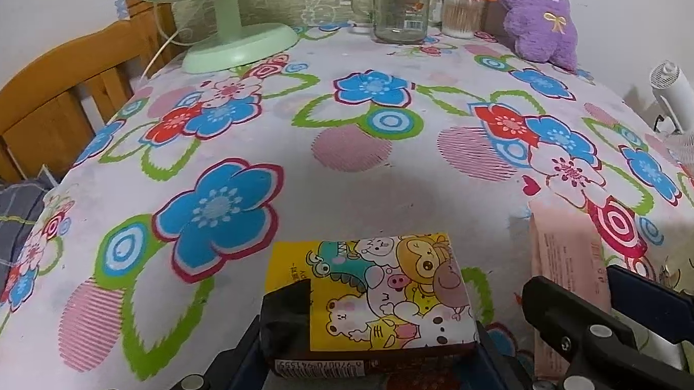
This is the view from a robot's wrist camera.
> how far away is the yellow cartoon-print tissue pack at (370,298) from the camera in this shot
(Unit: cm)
~10.7 cm
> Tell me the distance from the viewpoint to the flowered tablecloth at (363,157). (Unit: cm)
~19.7 cm
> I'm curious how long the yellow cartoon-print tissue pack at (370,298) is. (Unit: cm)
~7.2 cm
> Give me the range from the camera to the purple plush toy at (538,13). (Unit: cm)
~32.1 cm
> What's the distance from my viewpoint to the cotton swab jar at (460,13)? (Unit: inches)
~14.7 in
